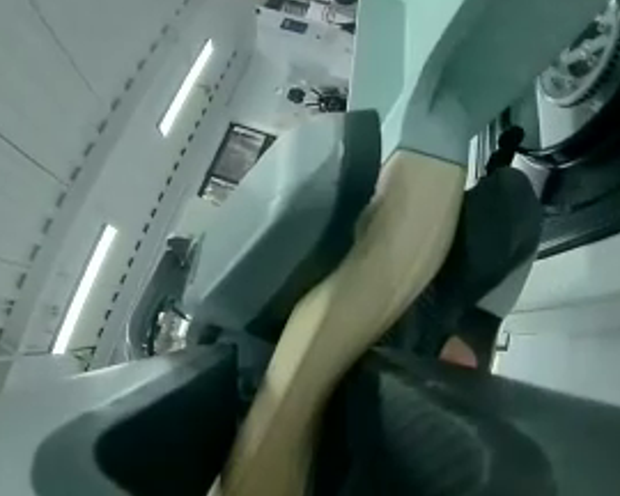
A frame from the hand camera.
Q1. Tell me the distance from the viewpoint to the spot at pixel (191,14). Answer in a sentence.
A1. The camera is 2.83m from the spot at pixel (191,14).

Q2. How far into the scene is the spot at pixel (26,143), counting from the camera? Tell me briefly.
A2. About 1.80m.

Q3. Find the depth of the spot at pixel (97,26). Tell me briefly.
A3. Roughly 1.92m.

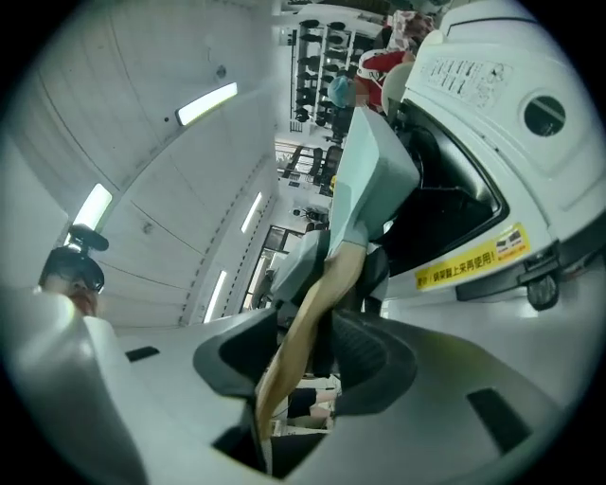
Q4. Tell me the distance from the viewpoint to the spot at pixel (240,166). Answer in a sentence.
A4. The camera is 2.81m from the spot at pixel (240,166).

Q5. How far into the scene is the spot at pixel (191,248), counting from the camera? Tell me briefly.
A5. About 2.08m.

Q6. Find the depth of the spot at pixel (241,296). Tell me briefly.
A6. Roughly 3.95m.

